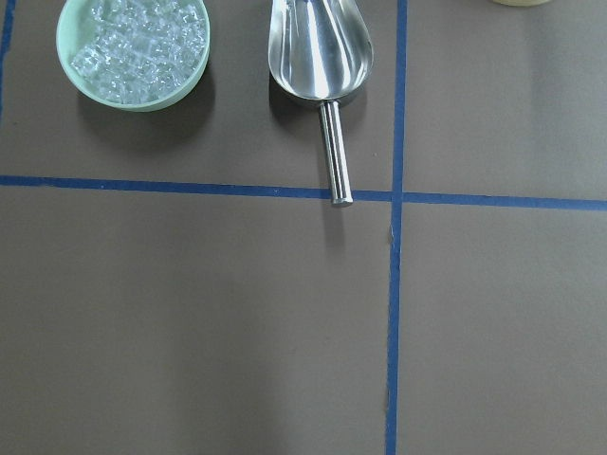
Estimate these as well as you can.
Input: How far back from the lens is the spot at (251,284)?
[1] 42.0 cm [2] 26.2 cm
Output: 1
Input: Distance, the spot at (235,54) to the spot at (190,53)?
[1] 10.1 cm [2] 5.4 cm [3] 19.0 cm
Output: 2
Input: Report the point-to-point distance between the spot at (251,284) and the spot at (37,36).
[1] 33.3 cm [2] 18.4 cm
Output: 1
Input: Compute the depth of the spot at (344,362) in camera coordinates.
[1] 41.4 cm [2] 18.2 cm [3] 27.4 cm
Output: 1
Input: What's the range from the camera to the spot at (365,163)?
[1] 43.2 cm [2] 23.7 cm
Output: 1
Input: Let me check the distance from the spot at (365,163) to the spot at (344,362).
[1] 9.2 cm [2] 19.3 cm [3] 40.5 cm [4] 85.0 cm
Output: 2
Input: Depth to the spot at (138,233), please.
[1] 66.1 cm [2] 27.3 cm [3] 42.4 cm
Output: 3
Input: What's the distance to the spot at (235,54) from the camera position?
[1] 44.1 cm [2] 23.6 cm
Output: 1
